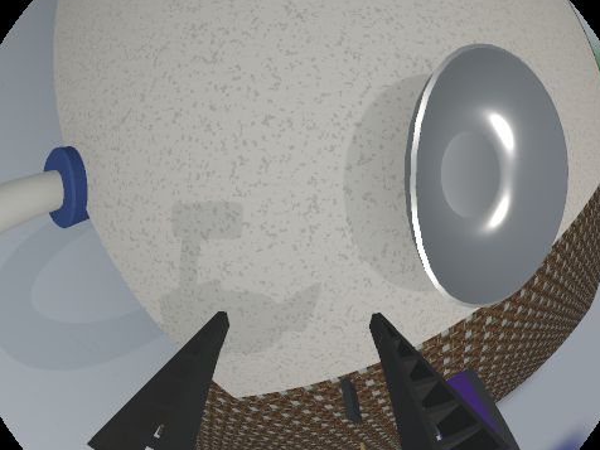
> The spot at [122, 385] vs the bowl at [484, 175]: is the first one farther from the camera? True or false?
true
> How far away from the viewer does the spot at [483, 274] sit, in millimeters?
It's roughly 134 mm from the lens.
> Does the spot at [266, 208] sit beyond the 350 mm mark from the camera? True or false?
false
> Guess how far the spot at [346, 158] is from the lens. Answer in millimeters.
142 mm from the camera.
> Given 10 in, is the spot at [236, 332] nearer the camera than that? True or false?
true
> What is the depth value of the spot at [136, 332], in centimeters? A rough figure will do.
The spot at [136, 332] sits about 29 cm away.
